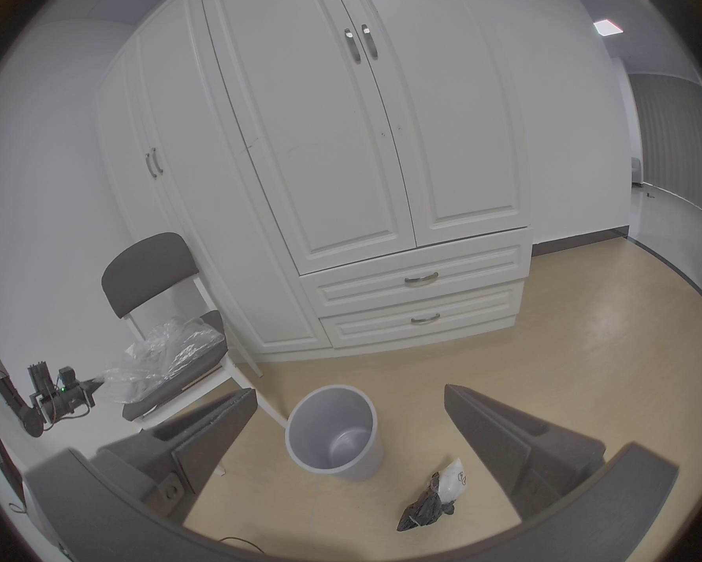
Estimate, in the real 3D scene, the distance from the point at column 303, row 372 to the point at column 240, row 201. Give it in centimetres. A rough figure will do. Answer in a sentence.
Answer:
My estimate is 76 cm.
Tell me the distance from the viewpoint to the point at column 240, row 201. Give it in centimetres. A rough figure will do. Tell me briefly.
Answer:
Approximately 58 cm.
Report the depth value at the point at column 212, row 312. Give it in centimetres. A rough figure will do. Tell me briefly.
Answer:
About 68 cm.
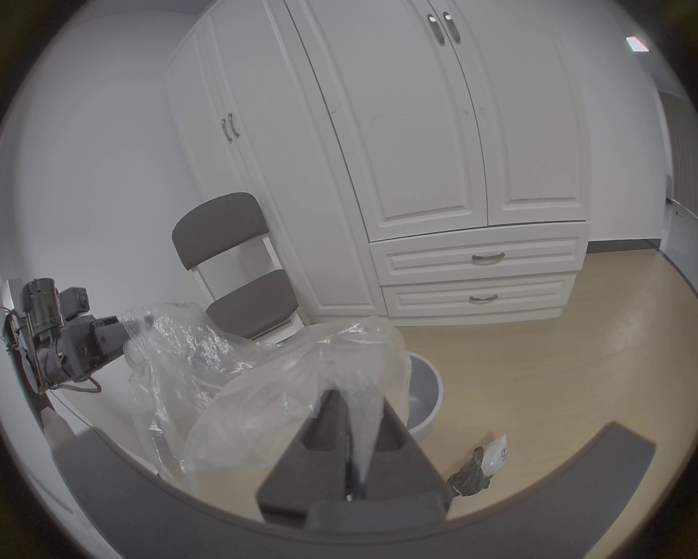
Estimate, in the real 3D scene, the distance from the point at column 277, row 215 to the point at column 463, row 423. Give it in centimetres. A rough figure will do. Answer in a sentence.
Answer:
My estimate is 99 cm.
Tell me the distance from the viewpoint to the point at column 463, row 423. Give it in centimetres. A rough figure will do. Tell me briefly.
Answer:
Approximately 44 cm.
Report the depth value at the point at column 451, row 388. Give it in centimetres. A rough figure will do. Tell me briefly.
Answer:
About 55 cm.
